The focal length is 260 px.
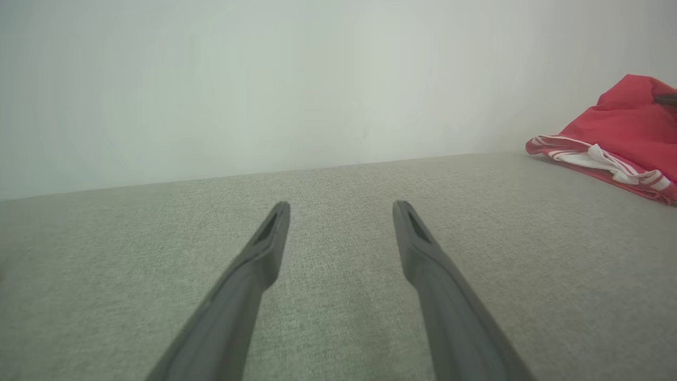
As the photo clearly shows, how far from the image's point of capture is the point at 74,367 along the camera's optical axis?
103 millimetres

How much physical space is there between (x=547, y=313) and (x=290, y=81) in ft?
1.373

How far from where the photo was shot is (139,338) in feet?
0.379

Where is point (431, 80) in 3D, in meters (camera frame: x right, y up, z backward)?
(0.176, 0.231, -0.478)

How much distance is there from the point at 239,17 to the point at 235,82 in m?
0.087

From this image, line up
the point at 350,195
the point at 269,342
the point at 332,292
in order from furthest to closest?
the point at 350,195
the point at 332,292
the point at 269,342

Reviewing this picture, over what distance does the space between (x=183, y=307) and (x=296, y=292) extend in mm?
58

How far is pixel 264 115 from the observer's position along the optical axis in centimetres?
41.7

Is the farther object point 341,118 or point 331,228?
point 341,118

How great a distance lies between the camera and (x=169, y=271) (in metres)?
0.151

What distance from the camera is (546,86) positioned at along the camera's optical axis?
56.5 centimetres

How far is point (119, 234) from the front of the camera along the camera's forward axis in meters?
0.181

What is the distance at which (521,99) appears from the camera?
560 mm

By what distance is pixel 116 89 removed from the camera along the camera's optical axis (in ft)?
1.121

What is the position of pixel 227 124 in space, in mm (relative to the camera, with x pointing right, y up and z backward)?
(-177, 126, -406)

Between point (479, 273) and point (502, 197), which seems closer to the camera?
point (479, 273)

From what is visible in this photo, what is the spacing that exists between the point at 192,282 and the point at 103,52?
1.243ft

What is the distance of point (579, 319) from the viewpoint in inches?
5.25

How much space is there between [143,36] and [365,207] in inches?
14.92

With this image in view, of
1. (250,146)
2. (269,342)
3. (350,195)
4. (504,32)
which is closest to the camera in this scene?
(269,342)

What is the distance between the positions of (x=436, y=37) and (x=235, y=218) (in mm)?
466

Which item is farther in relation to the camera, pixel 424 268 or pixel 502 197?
pixel 502 197

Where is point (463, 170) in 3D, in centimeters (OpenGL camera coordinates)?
(15.3, 3.9, -31.2)
